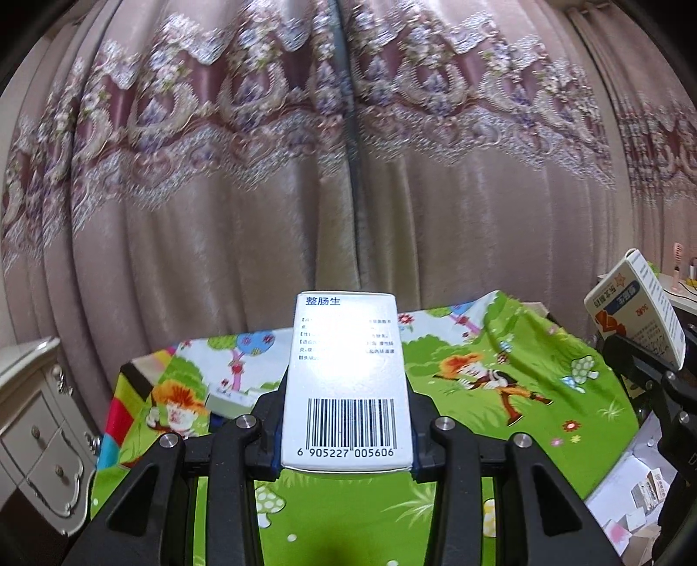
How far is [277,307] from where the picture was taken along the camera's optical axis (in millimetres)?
664

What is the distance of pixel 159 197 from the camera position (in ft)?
1.612

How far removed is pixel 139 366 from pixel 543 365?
2.588 feet

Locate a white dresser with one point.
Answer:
(35, 426)

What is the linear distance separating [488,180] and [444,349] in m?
0.505

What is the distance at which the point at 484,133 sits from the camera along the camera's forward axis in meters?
0.610

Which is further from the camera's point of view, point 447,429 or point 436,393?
point 436,393

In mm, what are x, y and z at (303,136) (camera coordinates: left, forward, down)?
(104, 592, -420)

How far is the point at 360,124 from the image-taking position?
1.861 feet

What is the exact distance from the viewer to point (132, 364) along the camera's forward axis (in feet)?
1.208

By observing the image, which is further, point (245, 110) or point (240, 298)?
point (240, 298)

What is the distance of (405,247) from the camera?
2.180 feet

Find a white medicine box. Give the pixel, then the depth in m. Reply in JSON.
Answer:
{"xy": [346, 374], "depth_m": 0.086}

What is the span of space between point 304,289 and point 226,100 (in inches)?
21.67

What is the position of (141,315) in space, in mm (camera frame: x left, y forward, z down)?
(514, 540, 41)

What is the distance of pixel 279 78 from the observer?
498 mm

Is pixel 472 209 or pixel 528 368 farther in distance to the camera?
pixel 472 209

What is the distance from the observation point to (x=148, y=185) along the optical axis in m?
0.463

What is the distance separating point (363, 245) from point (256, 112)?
1.443 ft
